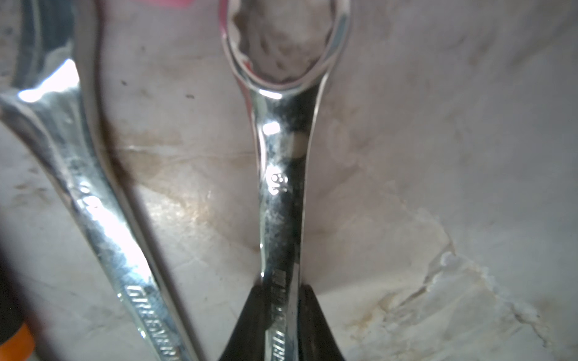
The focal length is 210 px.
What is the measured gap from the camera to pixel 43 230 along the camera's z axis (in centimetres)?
7.1

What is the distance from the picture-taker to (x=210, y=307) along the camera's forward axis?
9.5cm

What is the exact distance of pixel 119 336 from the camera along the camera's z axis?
9.7 centimetres

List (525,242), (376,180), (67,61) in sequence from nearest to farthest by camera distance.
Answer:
1. (67,61)
2. (376,180)
3. (525,242)

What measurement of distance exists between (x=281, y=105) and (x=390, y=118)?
0.036 meters

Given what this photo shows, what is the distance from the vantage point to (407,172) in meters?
0.077

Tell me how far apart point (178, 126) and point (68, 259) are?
0.069 meters

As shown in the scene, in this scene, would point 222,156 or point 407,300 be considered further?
point 407,300

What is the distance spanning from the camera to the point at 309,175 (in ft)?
0.240

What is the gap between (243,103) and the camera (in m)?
0.061

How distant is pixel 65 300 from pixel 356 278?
0.127 metres

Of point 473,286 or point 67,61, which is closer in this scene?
point 67,61

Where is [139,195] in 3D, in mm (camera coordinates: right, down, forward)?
(-51, 5, 69)

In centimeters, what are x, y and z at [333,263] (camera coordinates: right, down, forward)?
(2.0, 3.4, 9.2)

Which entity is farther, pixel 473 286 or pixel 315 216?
pixel 473 286

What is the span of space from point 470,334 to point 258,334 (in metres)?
0.141

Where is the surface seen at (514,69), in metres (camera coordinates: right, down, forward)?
(0.070, -0.032, 0.066)

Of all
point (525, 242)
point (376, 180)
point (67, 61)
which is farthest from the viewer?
point (525, 242)

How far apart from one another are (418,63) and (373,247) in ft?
0.215

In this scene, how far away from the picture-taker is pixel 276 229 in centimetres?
7.9

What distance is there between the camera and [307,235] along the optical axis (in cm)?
8.4

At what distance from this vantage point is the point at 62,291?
3.24 inches
